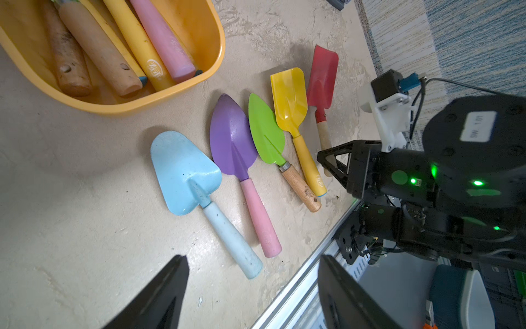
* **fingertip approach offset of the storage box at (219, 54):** 15.5 cm
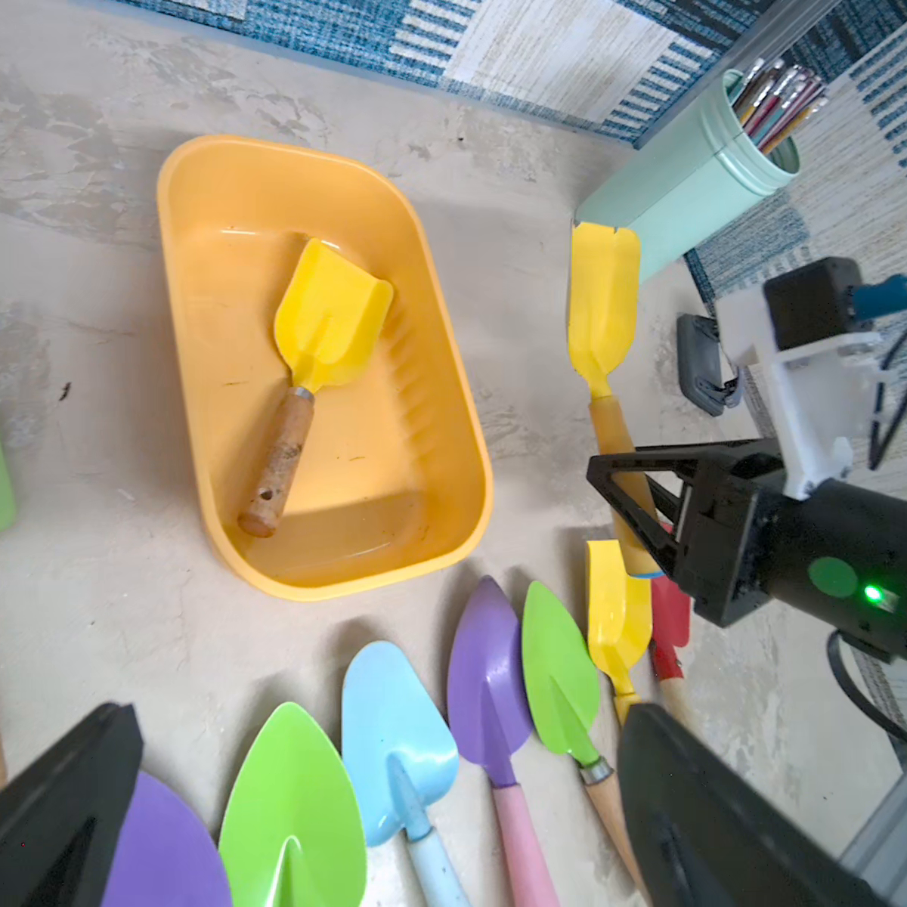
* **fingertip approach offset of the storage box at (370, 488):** 21.6 cm
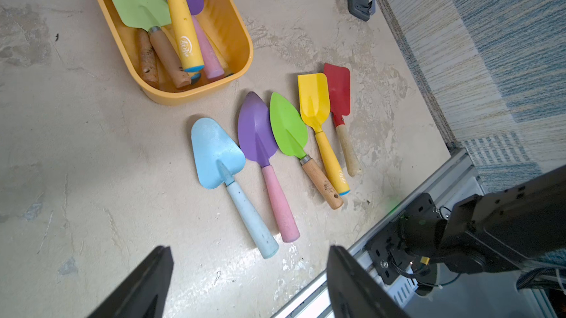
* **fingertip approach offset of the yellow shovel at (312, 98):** 30.5 cm
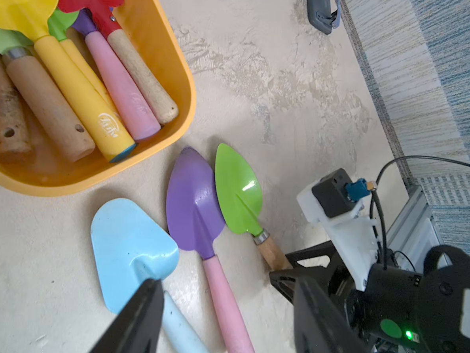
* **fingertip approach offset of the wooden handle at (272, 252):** 16.2 cm
